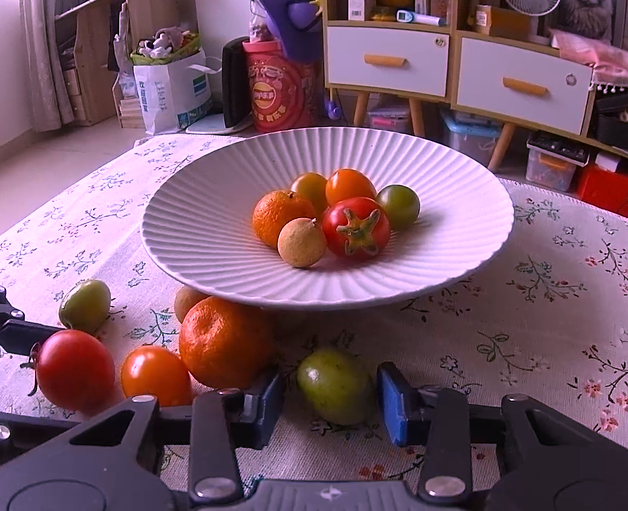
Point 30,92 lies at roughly 164.8 cm from the camera.
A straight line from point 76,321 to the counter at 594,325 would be 28.6 cm long.
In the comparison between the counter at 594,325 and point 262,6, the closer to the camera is the counter at 594,325.
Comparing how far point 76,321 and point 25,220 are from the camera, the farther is point 25,220.
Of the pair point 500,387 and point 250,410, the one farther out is point 500,387.
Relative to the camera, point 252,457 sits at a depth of 13.3 cm.
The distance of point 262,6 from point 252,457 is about 125.4 cm.
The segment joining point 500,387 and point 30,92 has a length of 249.4 cm.
